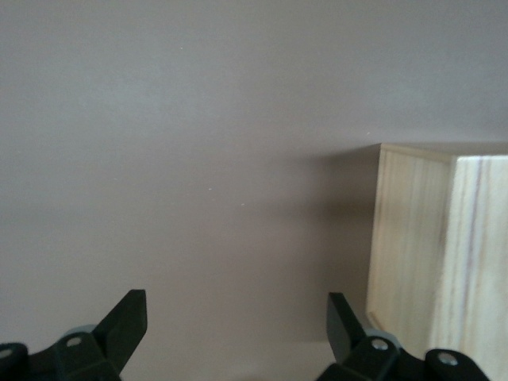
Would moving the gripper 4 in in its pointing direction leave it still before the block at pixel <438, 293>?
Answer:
yes
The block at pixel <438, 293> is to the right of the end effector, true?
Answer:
yes
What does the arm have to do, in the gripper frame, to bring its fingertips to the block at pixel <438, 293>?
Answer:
9.5 in right / 3.3 in down / 8.5 in forward
